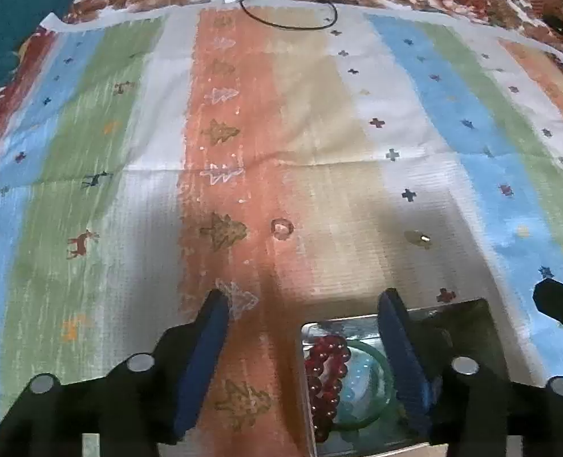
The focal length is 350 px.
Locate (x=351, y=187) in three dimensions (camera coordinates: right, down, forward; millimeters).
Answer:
(71, -41, 348)

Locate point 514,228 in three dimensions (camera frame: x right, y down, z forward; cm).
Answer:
(26.0, 0.3, 33.0)

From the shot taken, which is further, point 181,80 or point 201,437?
point 181,80

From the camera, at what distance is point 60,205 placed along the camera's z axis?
0.31m

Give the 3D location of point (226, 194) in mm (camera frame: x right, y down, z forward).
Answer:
(-52, -33, 330)

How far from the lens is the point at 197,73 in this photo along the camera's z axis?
0.43 meters

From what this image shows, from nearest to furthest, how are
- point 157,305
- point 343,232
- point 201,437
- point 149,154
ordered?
point 201,437, point 157,305, point 343,232, point 149,154

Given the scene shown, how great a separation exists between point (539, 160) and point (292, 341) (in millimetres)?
424

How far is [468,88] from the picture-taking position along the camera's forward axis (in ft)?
1.55

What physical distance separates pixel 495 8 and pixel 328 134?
0.77m

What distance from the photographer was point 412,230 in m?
0.33

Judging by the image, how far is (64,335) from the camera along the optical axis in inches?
9.57

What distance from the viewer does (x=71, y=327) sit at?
248 mm

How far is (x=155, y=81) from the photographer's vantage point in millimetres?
423

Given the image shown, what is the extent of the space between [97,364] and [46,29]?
63.1cm

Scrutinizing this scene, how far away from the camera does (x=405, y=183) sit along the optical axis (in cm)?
35.4

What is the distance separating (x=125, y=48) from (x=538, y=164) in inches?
25.76

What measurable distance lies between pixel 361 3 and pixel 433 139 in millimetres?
427

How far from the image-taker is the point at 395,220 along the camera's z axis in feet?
1.08

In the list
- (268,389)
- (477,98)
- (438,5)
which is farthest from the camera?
(438,5)

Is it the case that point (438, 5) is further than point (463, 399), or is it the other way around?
point (438, 5)

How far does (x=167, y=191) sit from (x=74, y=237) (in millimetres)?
104

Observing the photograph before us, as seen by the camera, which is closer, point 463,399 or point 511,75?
point 463,399
